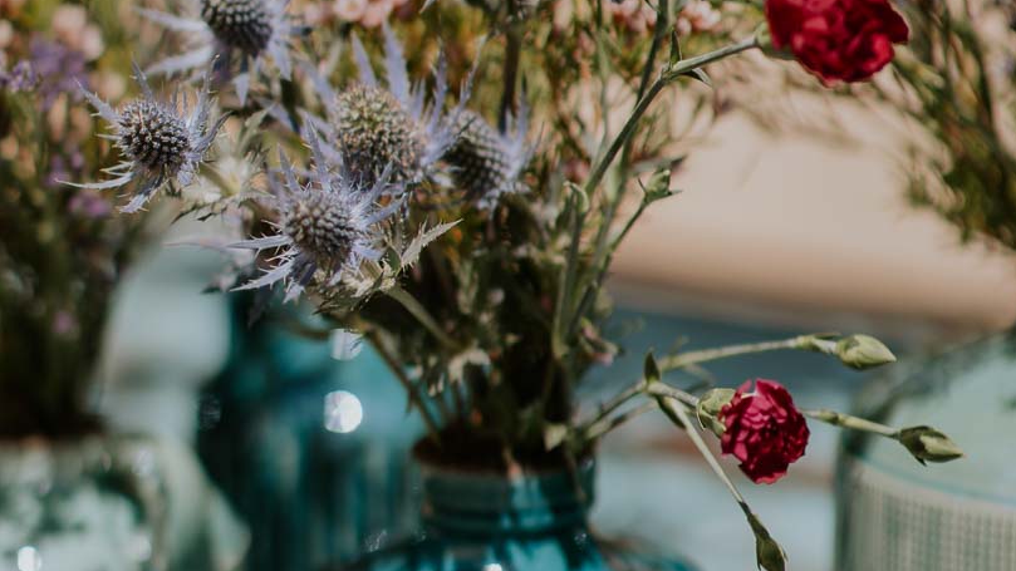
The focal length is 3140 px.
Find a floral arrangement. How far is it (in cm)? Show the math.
Pixel: (494, 126)
Endpoints: (103, 113), (886, 67)
Size in pixels = √((886 − 103)² + (113 − 67)²) = 784 px
Physical size ≈ 20.1 cm
Distance from the camera = focal length × physical size ÷ size in pixels = 3140 × 20.1 ÷ 784 = 80.5 cm
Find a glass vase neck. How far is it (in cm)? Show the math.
Pixel: (505, 500)
Endpoints: (423, 500), (592, 497)
Size in pixels = √((592 − 423)² + (500 − 497)²) = 169 px
Physical size ≈ 4.5 cm
Distance from the camera = focal length × physical size ÷ size in pixels = 3140 × 4.5 ÷ 169 = 83.6 cm
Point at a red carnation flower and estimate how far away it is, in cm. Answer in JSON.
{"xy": [835, 18], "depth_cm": 69.8}
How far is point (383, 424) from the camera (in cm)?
98.9
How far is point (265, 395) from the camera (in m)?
1.007
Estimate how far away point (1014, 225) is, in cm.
88.3
